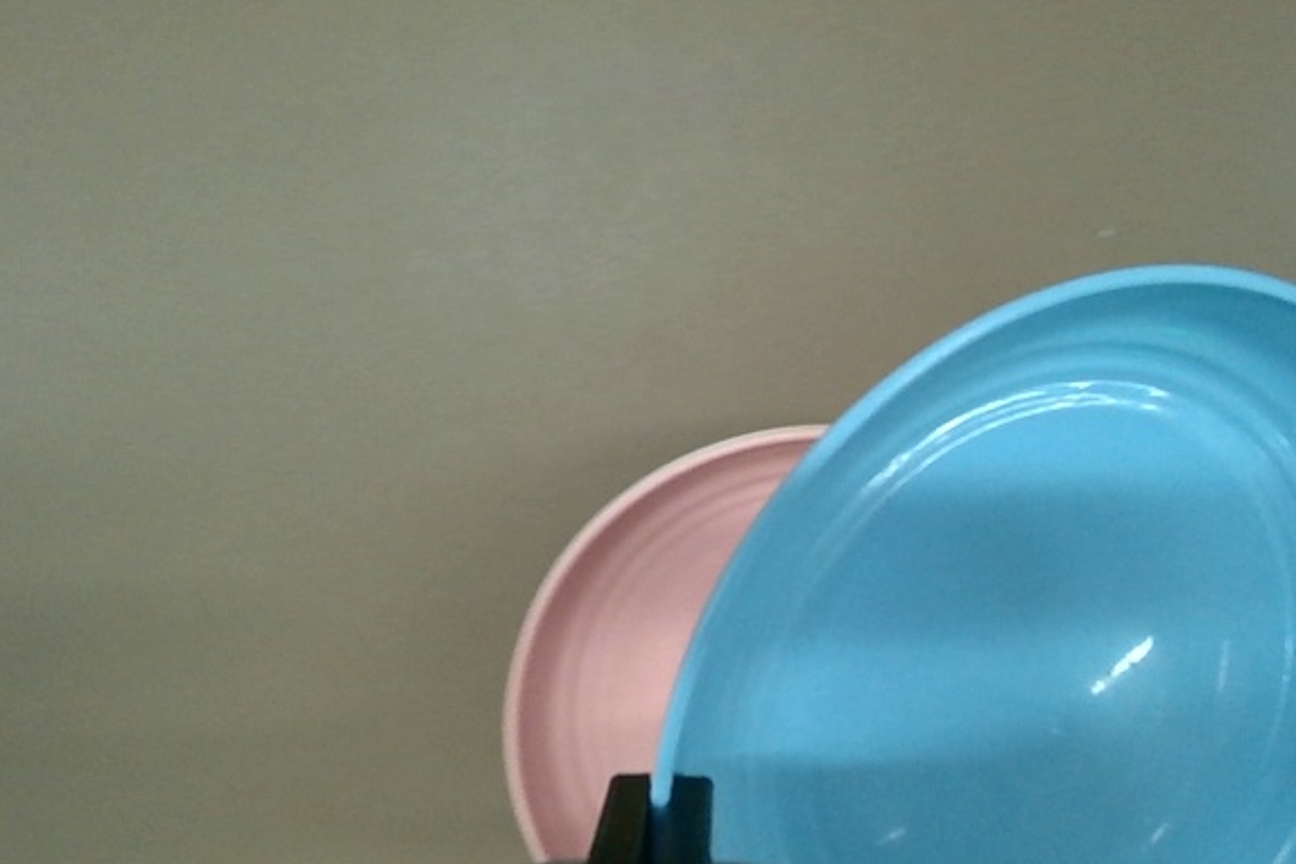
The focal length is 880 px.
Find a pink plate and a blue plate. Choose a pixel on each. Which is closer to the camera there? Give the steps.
Pink plate: at (614, 611), depth ≈ 28.1 cm
Blue plate: at (1061, 668), depth ≈ 18.0 cm
Compare the depths: 18.0 < 28.1
Closer: blue plate
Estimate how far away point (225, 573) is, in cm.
30.4
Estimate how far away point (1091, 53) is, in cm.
26.0
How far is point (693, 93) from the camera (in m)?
0.27
